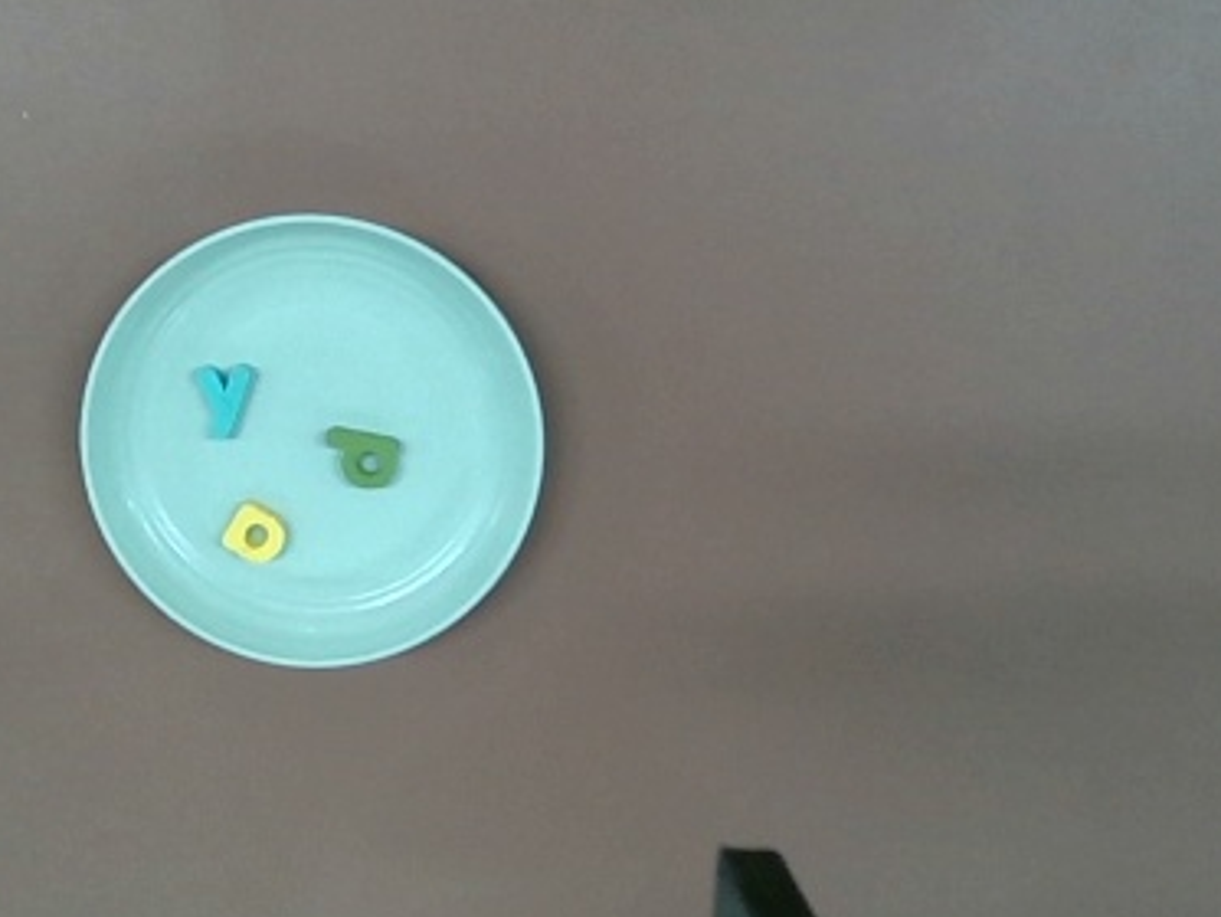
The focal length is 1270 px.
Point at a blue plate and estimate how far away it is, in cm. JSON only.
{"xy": [256, 499], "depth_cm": 56.9}
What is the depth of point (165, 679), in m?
0.592
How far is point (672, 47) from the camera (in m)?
0.531
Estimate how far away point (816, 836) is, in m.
0.599
